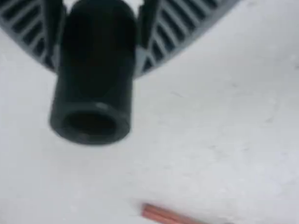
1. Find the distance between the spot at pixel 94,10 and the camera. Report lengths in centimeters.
10.5cm.
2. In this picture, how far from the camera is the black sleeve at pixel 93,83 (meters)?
0.092m.
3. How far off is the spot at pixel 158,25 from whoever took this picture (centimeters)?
9.2cm.
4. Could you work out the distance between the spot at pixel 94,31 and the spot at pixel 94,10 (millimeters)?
12mm.
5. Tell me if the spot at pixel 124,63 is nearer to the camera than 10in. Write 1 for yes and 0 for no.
1
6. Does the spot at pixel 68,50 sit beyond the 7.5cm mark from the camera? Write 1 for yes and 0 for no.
1
